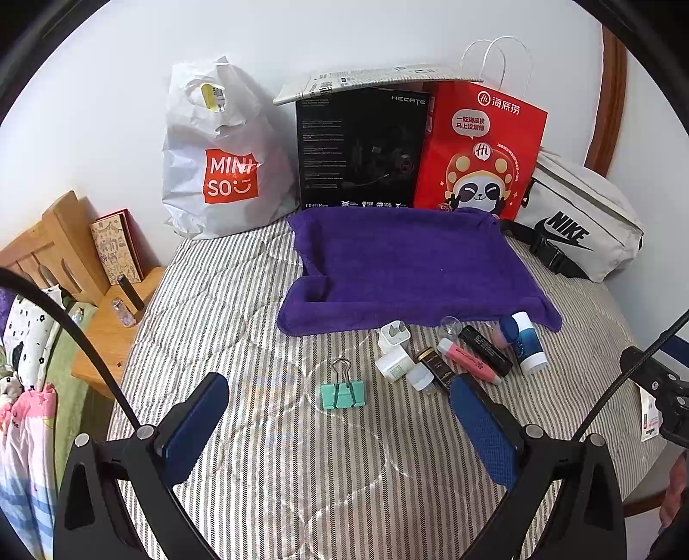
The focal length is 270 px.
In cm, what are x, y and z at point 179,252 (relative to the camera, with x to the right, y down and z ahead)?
(-28.5, -8.2, 40.4)

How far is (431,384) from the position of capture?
10.26 inches

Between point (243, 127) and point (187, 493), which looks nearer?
point (187, 493)

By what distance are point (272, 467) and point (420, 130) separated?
0.495 m

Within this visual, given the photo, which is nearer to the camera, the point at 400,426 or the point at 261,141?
the point at 400,426

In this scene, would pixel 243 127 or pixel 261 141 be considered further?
pixel 261 141

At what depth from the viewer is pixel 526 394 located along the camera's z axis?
242 millimetres

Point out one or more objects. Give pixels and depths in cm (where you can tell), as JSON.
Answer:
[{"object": "dark gold-labelled tube", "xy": [437, 366], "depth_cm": 26.4}, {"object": "pink highlighter", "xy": [467, 359], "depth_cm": 26.6}, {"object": "purple towel", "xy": [413, 267], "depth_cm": 37.2}, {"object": "wooden bedside shelf", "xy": [107, 310]}, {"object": "white Nike pouch", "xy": [581, 224]}, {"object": "black stick", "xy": [486, 349], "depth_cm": 27.4}]

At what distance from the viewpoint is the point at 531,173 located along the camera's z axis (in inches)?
14.60

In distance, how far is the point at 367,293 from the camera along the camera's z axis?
0.338m

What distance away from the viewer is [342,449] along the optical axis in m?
0.216

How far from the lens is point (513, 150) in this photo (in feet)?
1.134

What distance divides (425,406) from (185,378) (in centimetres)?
26.5

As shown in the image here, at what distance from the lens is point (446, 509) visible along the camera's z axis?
170mm

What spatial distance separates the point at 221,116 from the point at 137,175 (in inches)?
16.94

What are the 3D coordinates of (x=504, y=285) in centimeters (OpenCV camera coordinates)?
(25.4, -2.0, 35.3)

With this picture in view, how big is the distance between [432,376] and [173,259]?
43.5 cm

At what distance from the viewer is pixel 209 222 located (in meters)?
0.388
